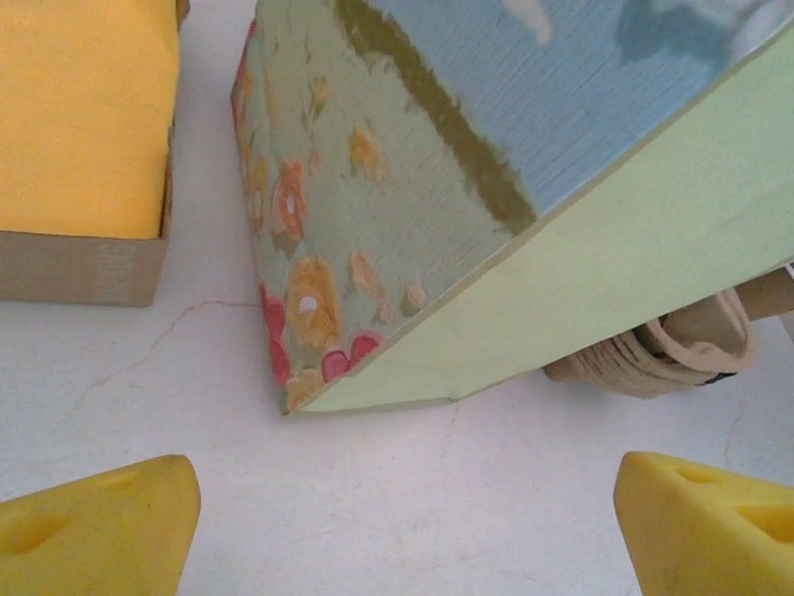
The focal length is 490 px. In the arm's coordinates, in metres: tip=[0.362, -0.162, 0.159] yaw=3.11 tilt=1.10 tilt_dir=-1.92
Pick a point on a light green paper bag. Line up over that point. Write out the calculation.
Light green paper bag: pixel (498, 186)
Spot straight below the gripper: (221, 544)
Offset right in the picture ≈ 0.021 m
Offset up in the picture ≈ 0.075 m
Picture right, in the arm's axes = (cos(yaw), sin(yaw)) = (cos(3.11), sin(3.11)) = (-1.000, 0.032)
Picture up, in the arm's axes = (-sin(yaw), cos(yaw)) = (-0.032, -1.000)
Move = offset right × picture right + offset up × picture up = 0.021 × (-1.000, 0.032) + 0.075 × (-0.032, -1.000) = (-0.023, -0.074) m
Goal = tip + move = (0.362, -0.162) + (-0.023, -0.074) = (0.339, -0.236) m
Length of the move = √((-0.023)² + (-0.074)²) = 0.077 m
Lined up before moving (within 0.02 m)? 0.077 ≥ 0.02, so no
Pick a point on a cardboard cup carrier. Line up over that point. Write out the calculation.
Cardboard cup carrier: pixel (671, 355)
Spot straight below the gripper: (221, 544)
Offset right in the picture ≈ 0.199 m
Offset up in the picture ≈ 0.092 m
Picture right, in the arm's axes = (cos(yaw), sin(yaw)) = (cos(3.11), sin(3.11)) = (-1.000, 0.032)
Picture up, in the arm's axes = (-sin(yaw), cos(yaw)) = (-0.032, -1.000)
Move = offset right × picture right + offset up × picture up = 0.199 × (-1.000, 0.032) + 0.092 × (-0.032, -1.000) = (-0.202, -0.086) m
Goal = tip + move = (0.362, -0.162) + (-0.202, -0.086) = (0.160, -0.248) m
Length of the move = √((-0.202)² + (-0.086)²) = 0.220 m
Lined up before moving (within 0.02 m)? 0.220 ≥ 0.02, so no
